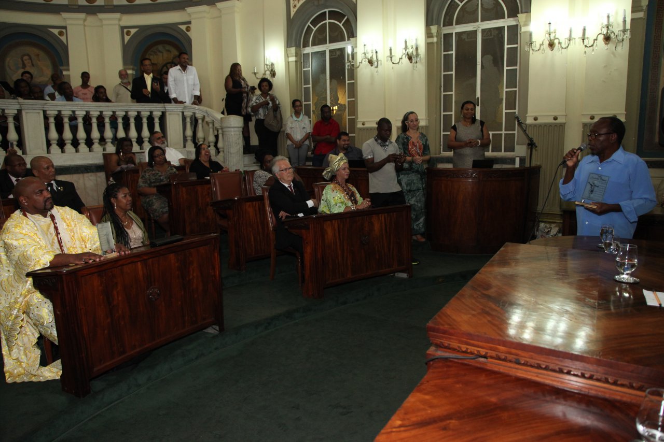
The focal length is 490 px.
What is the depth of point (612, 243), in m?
2.641
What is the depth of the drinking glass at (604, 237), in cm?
271.7
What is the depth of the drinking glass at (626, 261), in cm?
208.8
